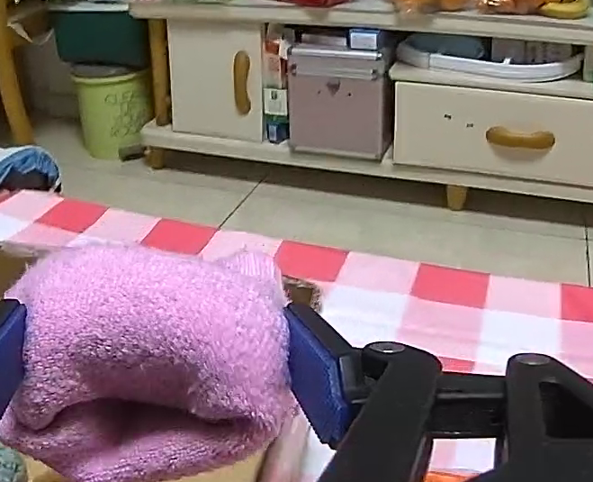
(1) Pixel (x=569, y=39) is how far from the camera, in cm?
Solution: 118.5 cm
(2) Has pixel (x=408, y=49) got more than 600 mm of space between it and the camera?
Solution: Yes
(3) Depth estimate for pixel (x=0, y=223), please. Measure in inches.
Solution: 21.4 in
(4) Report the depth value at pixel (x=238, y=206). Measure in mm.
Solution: 1499 mm
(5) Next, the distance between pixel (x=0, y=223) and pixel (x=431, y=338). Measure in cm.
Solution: 37.3 cm
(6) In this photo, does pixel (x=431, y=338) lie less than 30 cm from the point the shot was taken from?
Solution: No
